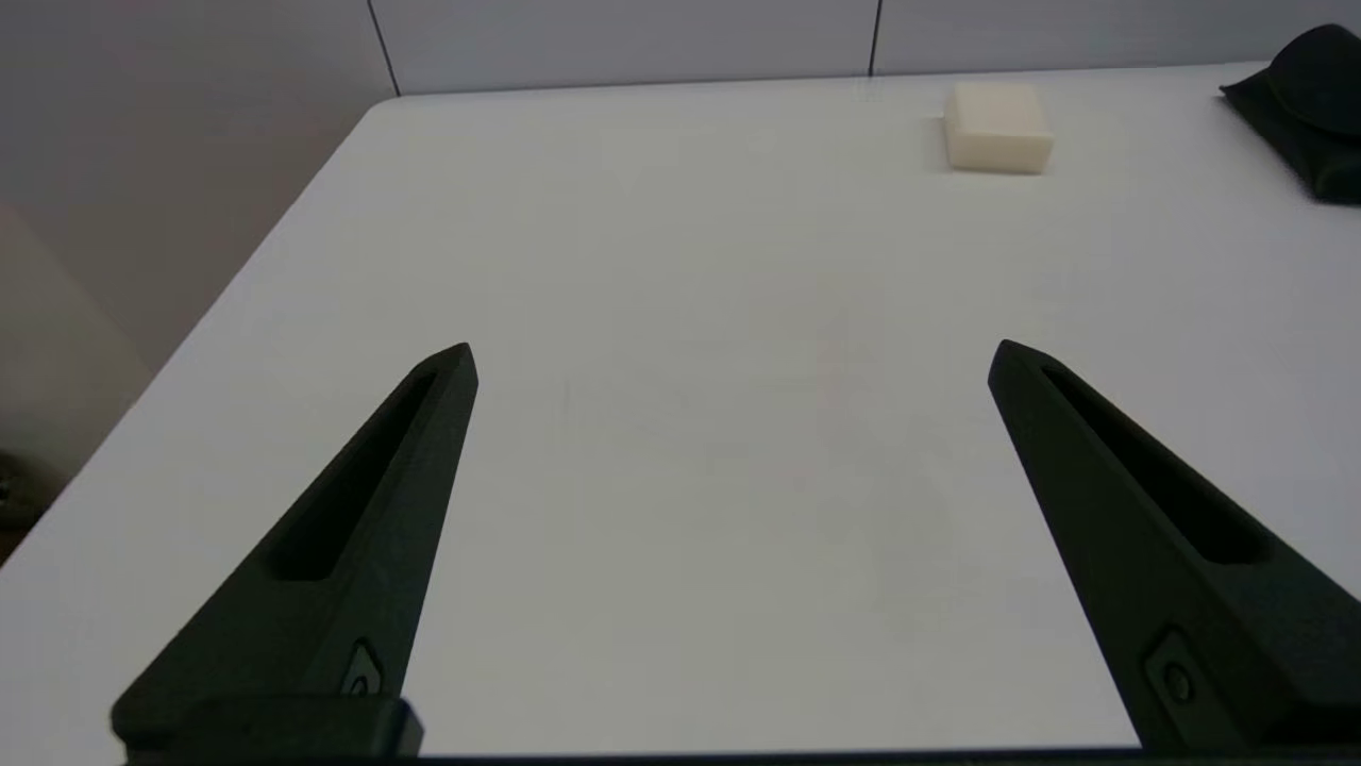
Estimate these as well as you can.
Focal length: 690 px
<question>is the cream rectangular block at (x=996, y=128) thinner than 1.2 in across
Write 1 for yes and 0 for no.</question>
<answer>0</answer>
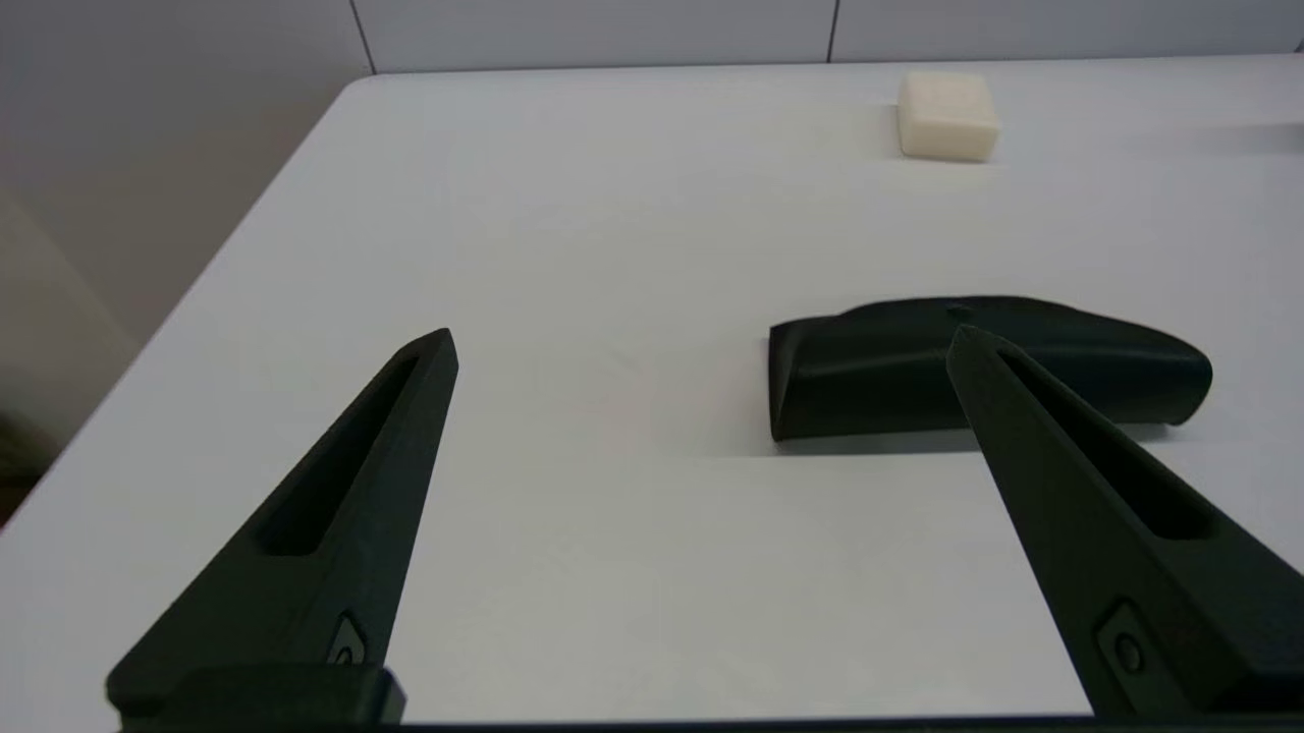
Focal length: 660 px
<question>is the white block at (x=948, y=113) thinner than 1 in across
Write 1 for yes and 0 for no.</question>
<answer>0</answer>
